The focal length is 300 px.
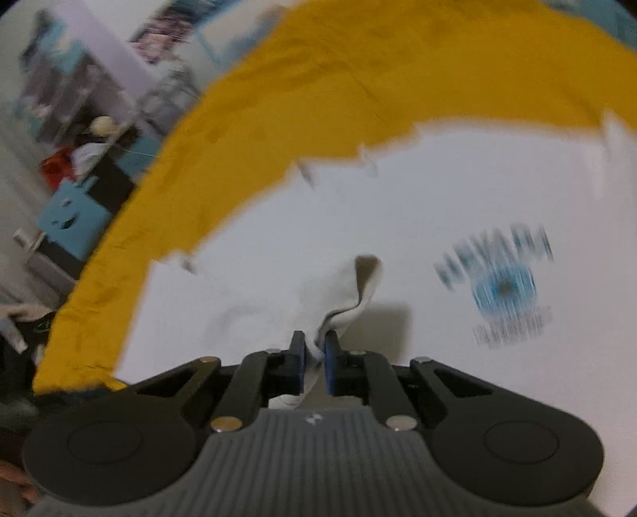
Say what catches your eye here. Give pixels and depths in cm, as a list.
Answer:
- blue printed chest logo (505,289): 17.7 cm
- blue box (74,223): 138.5 cm

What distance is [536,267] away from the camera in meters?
0.171

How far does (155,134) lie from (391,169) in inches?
69.79

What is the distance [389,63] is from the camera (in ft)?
1.713

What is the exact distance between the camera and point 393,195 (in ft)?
0.927

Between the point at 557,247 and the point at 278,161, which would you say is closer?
the point at 557,247

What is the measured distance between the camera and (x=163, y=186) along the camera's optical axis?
0.718 metres

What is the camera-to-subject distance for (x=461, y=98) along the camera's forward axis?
12.72 inches

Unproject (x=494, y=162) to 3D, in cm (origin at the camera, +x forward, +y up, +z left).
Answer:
(23.8, 10.2, -17.3)

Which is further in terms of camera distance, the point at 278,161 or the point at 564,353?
the point at 278,161

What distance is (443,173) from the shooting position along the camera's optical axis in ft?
0.868

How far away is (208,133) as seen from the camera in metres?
0.801

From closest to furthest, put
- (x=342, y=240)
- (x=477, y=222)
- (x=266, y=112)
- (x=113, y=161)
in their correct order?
(x=477, y=222) → (x=342, y=240) → (x=266, y=112) → (x=113, y=161)

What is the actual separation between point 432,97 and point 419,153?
14.5 cm

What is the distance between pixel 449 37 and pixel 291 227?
2.018 ft

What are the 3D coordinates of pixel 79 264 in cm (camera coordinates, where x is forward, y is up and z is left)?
(156.9, 2.3, 160.7)

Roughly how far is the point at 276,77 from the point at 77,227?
1.497 metres

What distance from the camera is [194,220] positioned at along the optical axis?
48.0cm
